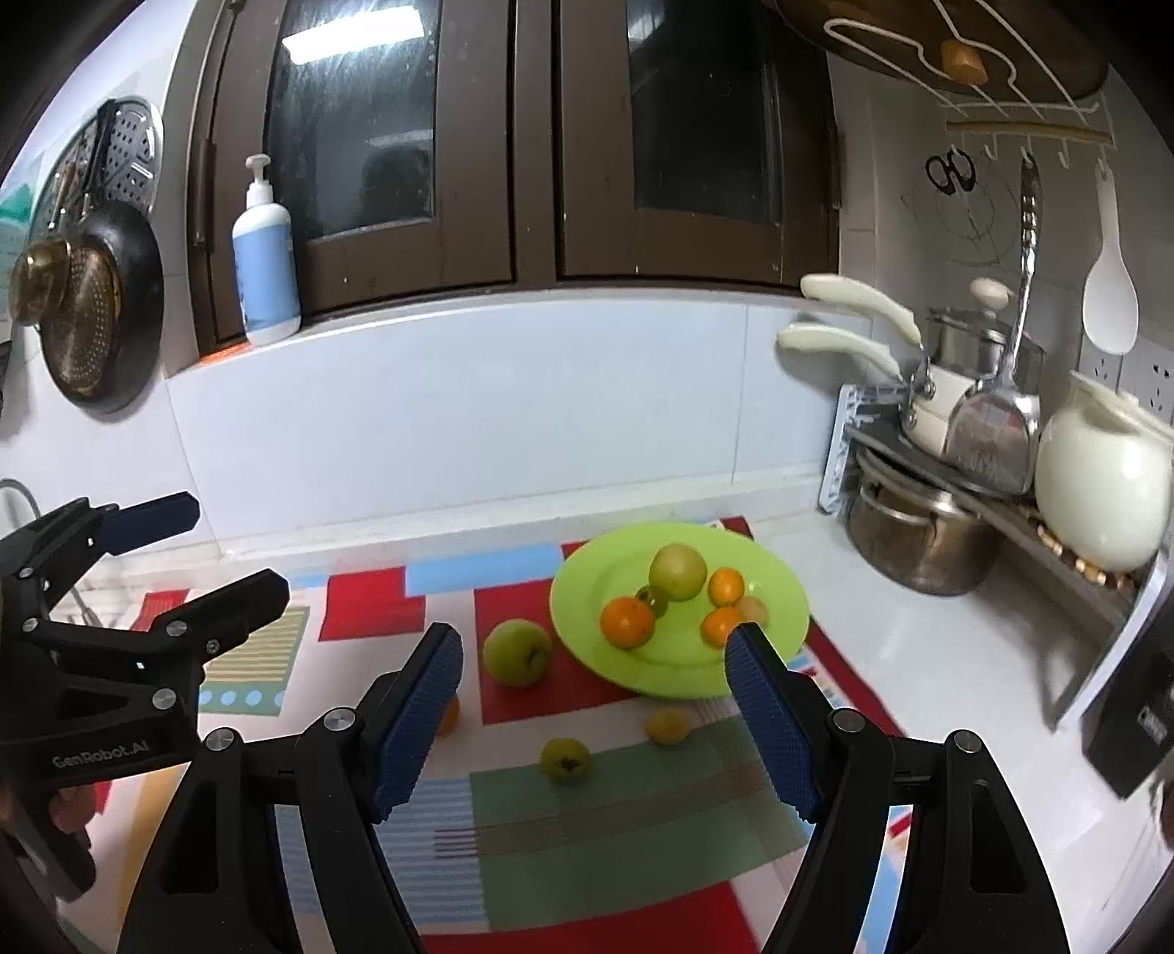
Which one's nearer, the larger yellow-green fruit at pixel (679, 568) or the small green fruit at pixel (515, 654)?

The small green fruit is closer to the camera.

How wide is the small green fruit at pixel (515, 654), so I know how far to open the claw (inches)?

My estimate is 1.9in.

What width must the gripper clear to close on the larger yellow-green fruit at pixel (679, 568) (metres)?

It's about 0.048m across.

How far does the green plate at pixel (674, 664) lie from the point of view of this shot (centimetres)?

Estimated at 32.0cm.

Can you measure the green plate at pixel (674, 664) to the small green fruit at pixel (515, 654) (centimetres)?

Around 11.8cm.

